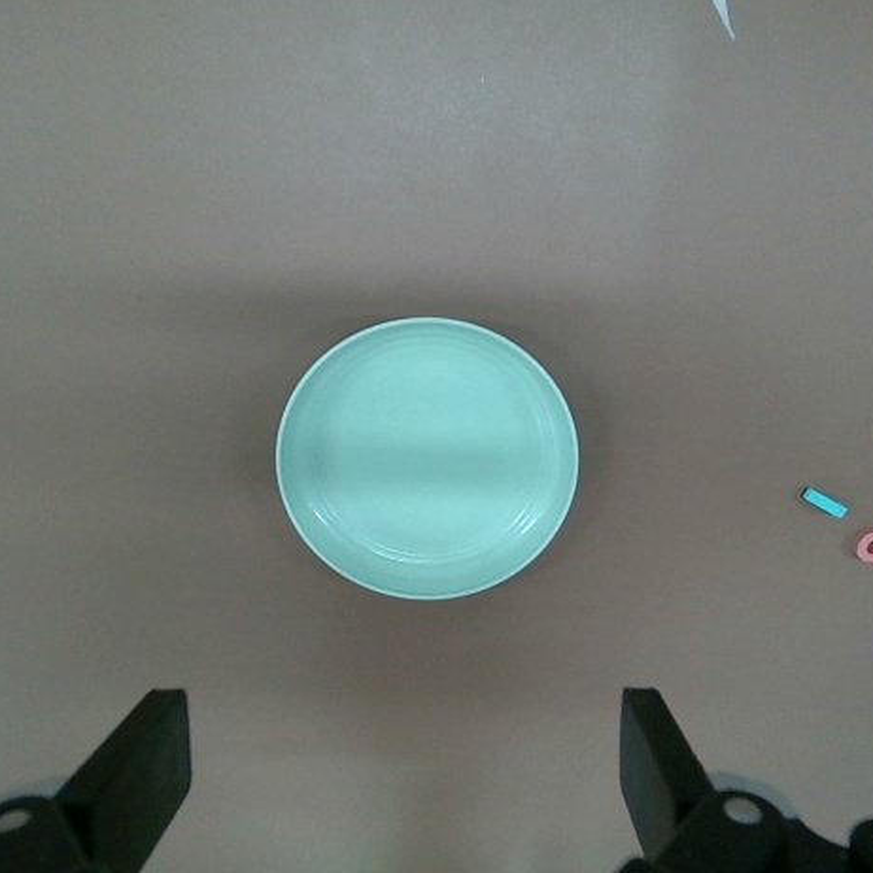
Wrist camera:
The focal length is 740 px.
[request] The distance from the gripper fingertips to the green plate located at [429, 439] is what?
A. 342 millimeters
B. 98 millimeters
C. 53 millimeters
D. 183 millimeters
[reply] A
